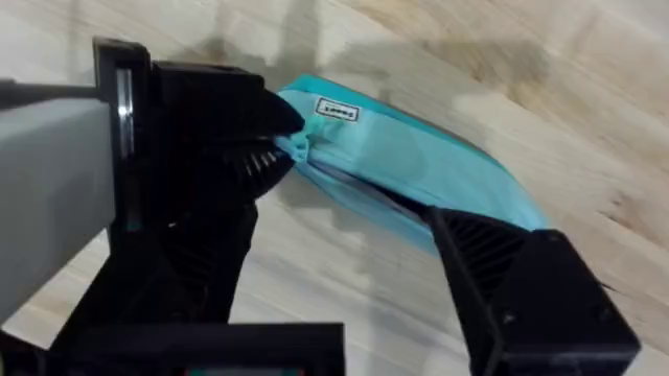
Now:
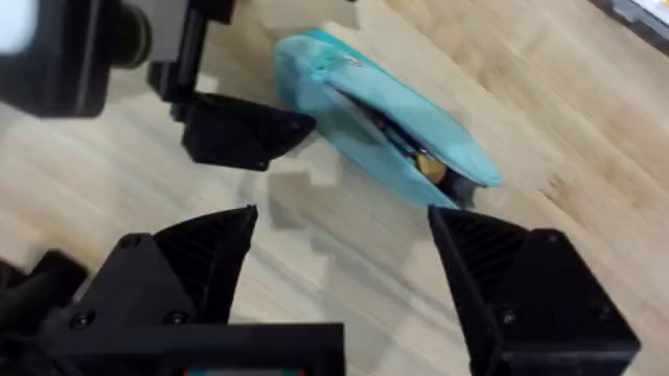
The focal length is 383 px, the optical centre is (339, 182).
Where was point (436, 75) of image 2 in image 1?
[454, 99]
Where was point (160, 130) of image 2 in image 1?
hidden
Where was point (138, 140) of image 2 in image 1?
hidden
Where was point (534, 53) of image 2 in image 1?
[580, 50]
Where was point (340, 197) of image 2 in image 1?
[359, 251]
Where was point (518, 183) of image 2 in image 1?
[572, 207]
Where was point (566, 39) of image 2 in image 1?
[622, 23]
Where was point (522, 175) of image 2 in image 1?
[575, 199]
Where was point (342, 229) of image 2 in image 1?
[367, 282]
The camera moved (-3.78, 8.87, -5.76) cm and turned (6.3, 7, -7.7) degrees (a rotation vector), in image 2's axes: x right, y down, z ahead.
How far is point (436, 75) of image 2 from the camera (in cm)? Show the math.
In image 1: (454, 99)
Lens distortion: small
With the camera's turn undone = (454, 99) rotated by (-6.3, -7, 7.7) degrees = (410, 156)
Shift in y = 156 − 75 = 81 px
Pixels from centre = 156 − 182 = -26 px
Depth = (focal length × move down − pixels from centre × move ahead) ÷ shift = (383 × 8.87 − (-26) × (-5.76)) ÷ 81 = (3397.21 − 149.76) ÷ 81 = 3247.45 ÷ 81 = 40.1 cm
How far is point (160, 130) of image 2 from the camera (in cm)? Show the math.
In image 1: hidden, so can't triangulate
Depth by eye ≈ 38.7 cm
